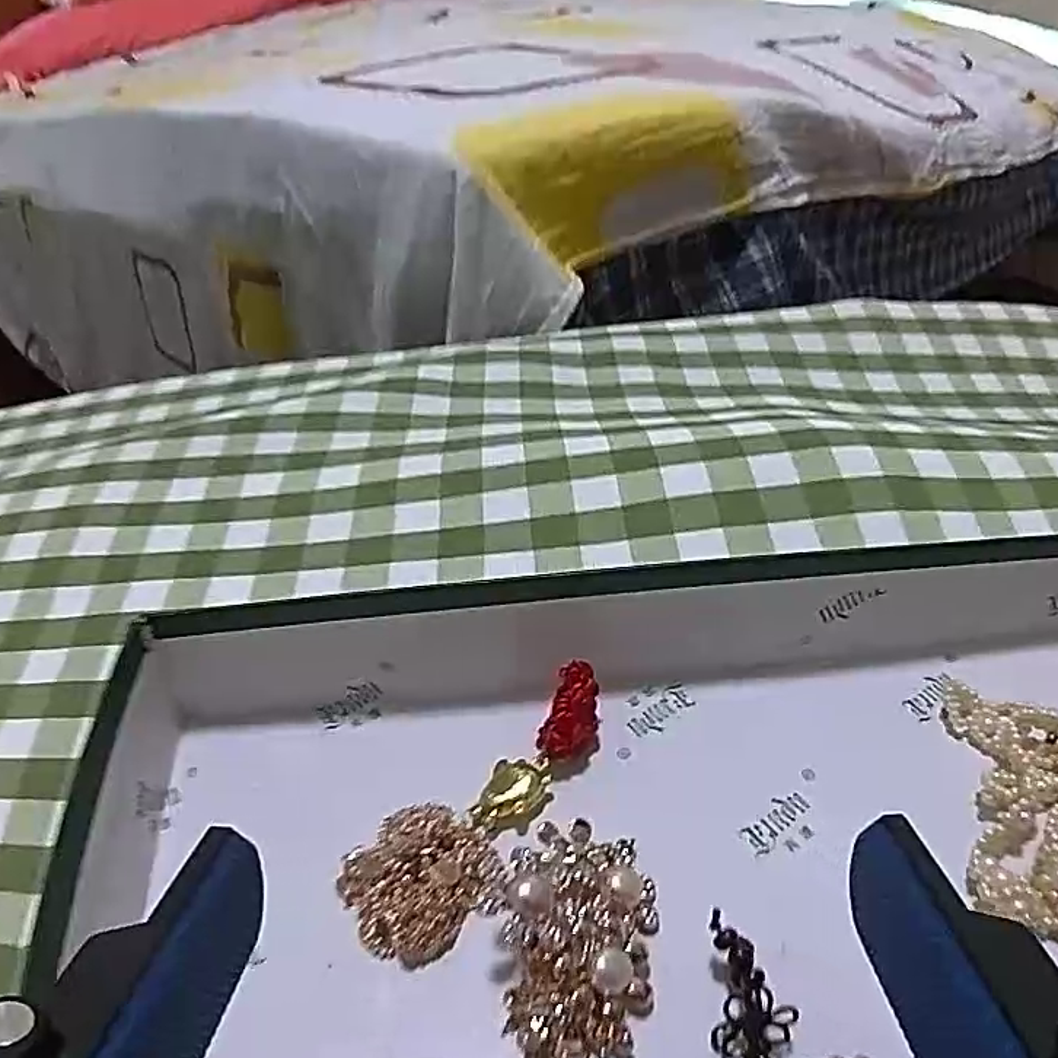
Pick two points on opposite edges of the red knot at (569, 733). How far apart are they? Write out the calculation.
True span ≈ 2.5 cm
Edges: (558, 769), (591, 667)
Span in the image = sqrt((591 - 558)^2 + (769 - 667)^2) = 107 px
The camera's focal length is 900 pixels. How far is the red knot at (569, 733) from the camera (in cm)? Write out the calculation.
Distance from the camera = focal length * true span / span in the image = 900 * 2.5 / 107 = 21.0 cm
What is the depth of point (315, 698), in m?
0.220
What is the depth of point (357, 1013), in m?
0.164
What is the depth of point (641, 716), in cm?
21.9
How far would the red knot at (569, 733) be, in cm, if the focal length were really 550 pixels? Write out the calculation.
Distance from the camera = focal length * true span / span in the image = 550 * 2.5 / 107 = 12.9 cm
